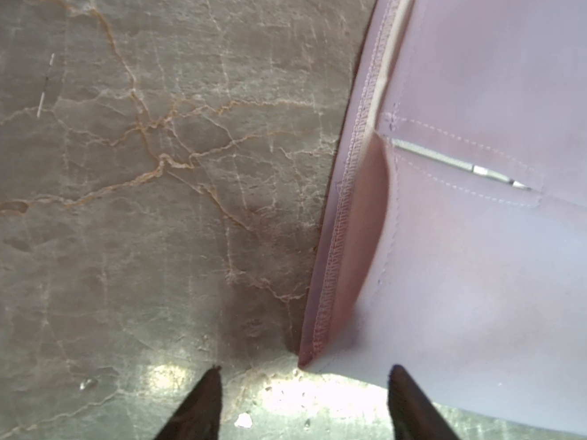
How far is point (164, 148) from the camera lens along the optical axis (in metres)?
0.130

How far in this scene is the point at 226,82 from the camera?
5.22 inches

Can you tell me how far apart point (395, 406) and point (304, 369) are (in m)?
0.054

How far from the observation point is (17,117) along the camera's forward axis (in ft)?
0.408

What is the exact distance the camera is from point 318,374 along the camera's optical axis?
0.448 ft

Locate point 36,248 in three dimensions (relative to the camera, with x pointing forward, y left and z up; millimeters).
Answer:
(125, 103, -11)

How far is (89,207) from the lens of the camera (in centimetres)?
12.7

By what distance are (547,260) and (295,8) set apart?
0.156m

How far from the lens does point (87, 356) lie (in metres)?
0.127

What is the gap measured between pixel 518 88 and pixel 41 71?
0.703ft

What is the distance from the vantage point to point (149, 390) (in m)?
0.129

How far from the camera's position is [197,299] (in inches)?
5.16

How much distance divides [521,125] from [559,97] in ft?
0.086

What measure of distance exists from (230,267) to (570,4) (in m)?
0.210

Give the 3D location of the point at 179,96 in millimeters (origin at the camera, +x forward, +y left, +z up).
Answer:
(131, 49, 50)

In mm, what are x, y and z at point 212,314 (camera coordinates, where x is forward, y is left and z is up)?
(132, 34, -38)

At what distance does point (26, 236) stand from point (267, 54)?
12.2cm

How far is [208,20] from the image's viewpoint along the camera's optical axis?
13.2cm
